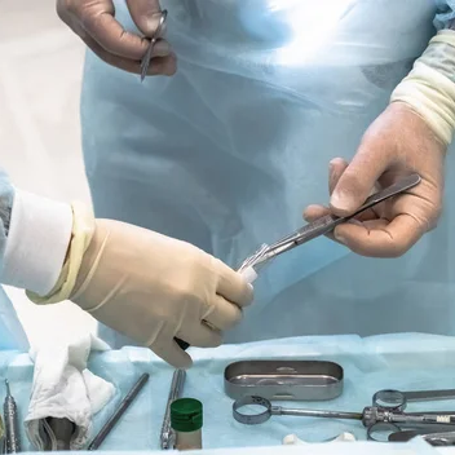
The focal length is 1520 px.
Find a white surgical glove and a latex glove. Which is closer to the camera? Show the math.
White surgical glove: pixel (149, 286), depth ≈ 102.8 cm
Latex glove: pixel (410, 148), depth ≈ 115.2 cm
Comparison: 102.8 < 115.2
Answer: white surgical glove
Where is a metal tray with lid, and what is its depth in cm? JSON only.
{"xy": [285, 379], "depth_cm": 111.3}
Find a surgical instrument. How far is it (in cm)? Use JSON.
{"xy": [367, 414], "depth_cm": 106.1}
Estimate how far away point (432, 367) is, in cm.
113.9
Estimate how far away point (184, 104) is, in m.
1.328
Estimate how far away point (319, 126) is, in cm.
125.4
